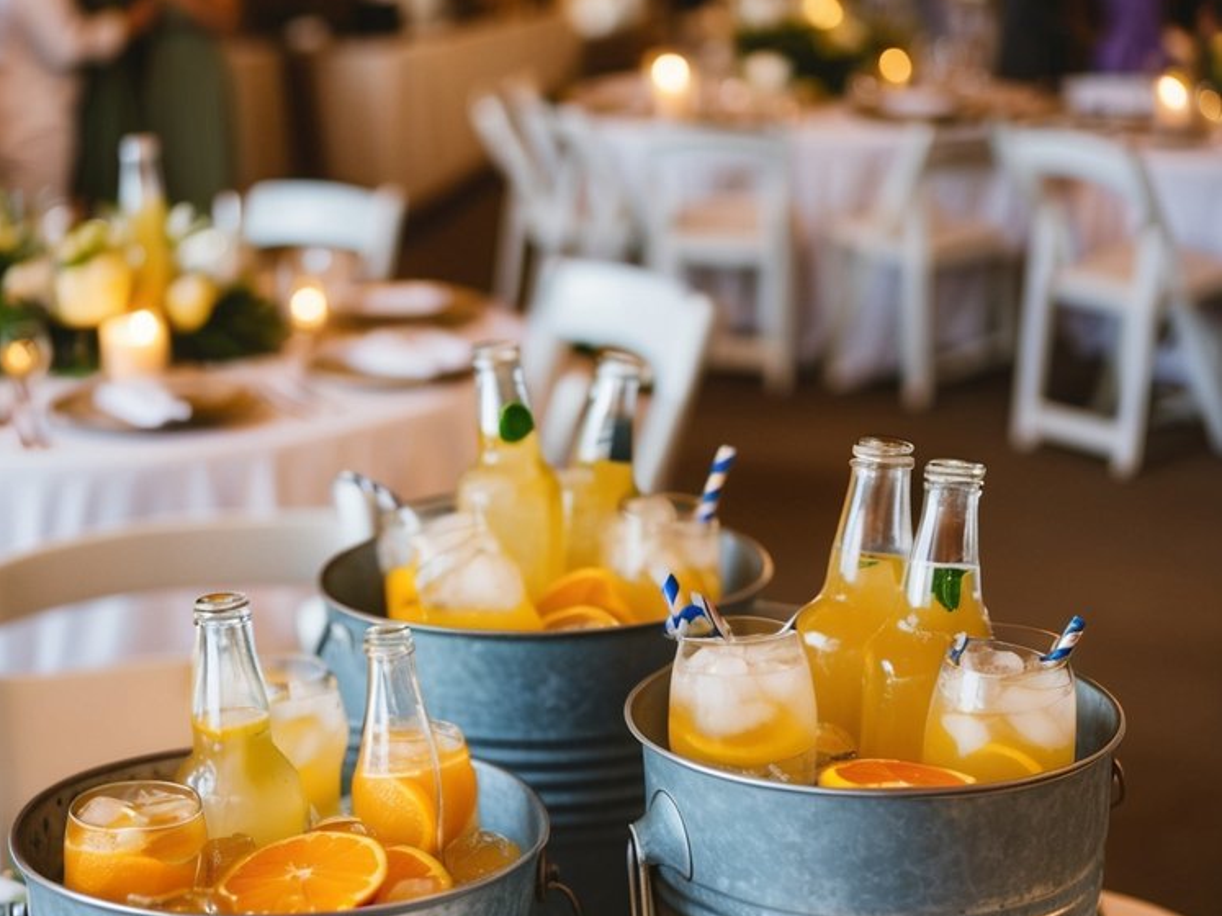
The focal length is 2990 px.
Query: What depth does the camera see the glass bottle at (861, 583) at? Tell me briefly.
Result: Measured from the camera, the glass bottle at (861, 583) is 56.7 in away.
